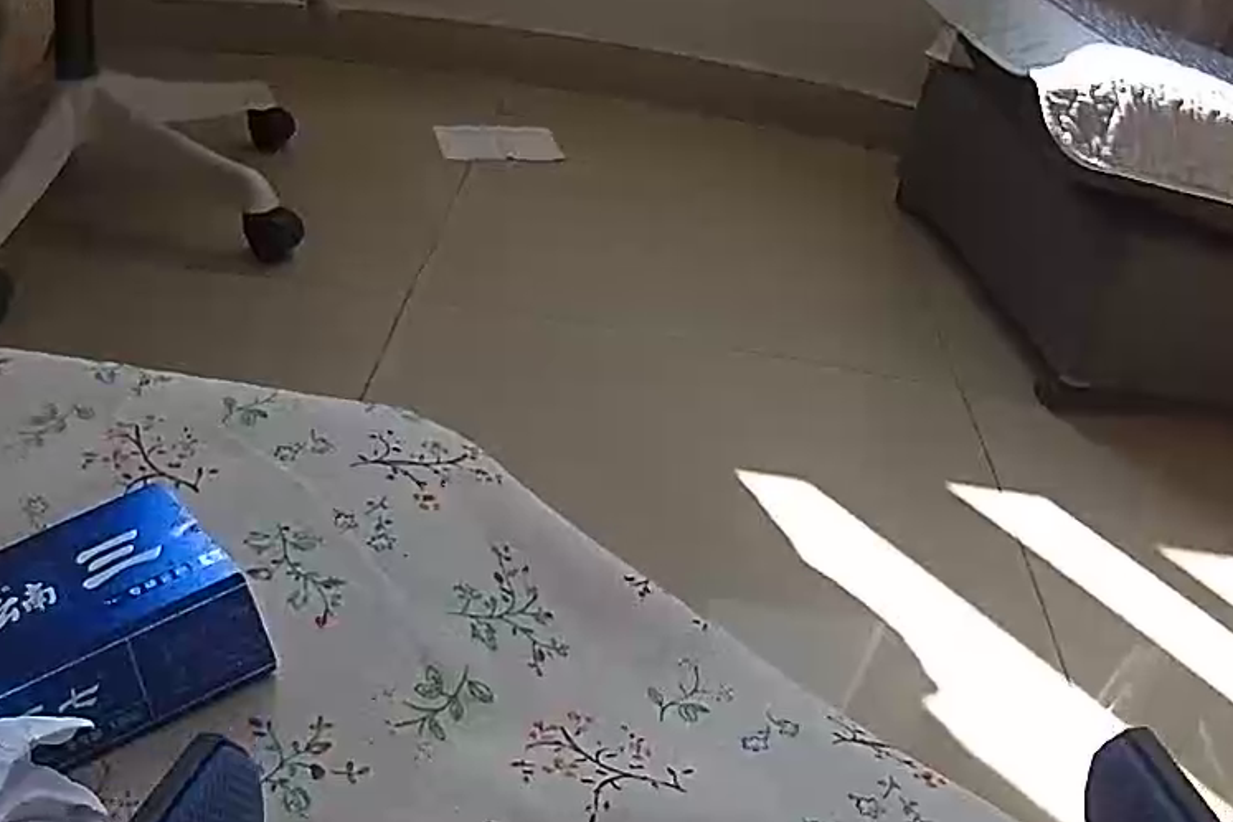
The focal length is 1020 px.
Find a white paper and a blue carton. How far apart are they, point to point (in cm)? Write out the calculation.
White paper: at (462, 141), depth ≈ 131.8 cm
Blue carton: at (114, 618), depth ≈ 25.3 cm
Difference across the image ≈ 50.1 cm
Depth difference = 131.8 - 25.3 = 106.5 cm
Distance = sqrt(difference across the image^2 + depth difference^2) = sqrt(50.1^2 + 106.5^2) = 117.7 cm
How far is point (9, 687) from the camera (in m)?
0.227
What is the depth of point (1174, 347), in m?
1.013
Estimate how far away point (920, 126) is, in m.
1.348
